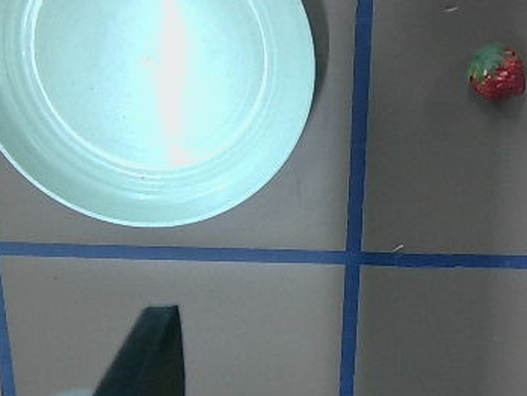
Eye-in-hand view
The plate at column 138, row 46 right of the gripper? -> no
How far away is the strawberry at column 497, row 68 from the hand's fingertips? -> 26.7 centimeters from the fingertips.
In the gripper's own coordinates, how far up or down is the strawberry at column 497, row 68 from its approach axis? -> It's 3.1 centimeters up.
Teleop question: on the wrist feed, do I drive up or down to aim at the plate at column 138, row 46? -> Needs to go up.
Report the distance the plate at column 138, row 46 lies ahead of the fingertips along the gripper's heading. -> About 26.8 centimeters.
